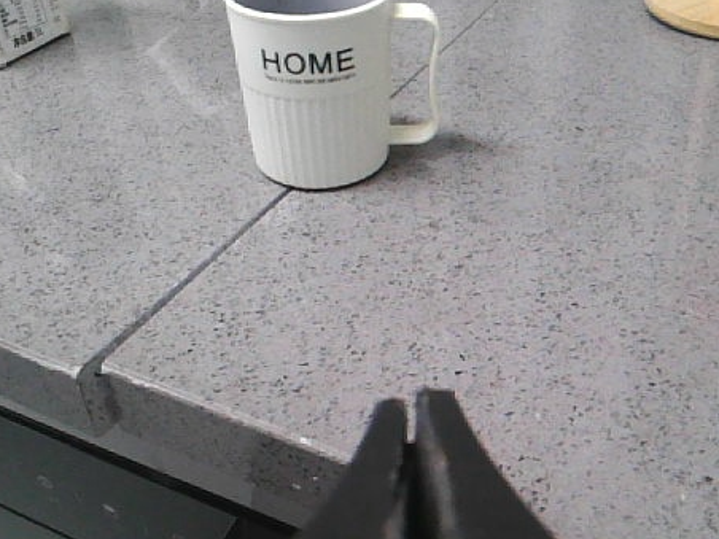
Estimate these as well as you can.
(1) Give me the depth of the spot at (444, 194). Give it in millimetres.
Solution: 410 millimetres
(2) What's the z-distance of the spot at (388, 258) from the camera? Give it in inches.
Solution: 14.6 inches
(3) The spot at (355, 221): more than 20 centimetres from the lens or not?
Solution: Yep
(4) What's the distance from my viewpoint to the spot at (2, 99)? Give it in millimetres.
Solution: 521 millimetres
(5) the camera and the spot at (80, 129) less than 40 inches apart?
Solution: Yep
